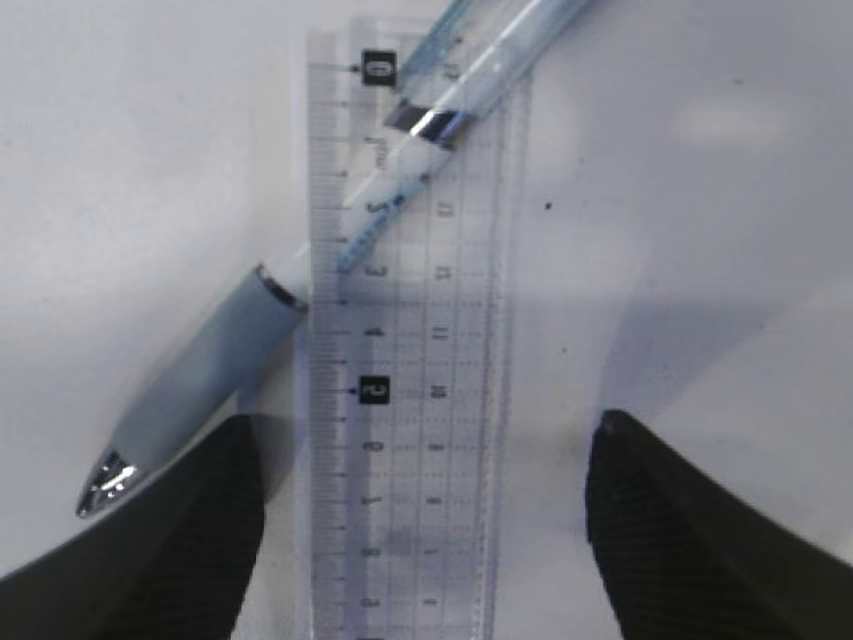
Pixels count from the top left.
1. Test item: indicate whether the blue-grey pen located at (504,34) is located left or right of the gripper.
Right, judging by the image.
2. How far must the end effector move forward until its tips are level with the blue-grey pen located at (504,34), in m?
0.006 m more.
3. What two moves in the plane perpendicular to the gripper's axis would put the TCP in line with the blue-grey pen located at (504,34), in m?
Move 0.013 m right and 0.068 m up.
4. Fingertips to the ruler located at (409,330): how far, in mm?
23 mm.
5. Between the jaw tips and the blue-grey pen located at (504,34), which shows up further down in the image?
In the image, the jaw tips appear further down.
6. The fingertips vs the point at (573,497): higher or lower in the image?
In the image, the fingertips appear higher than the point at (573,497).
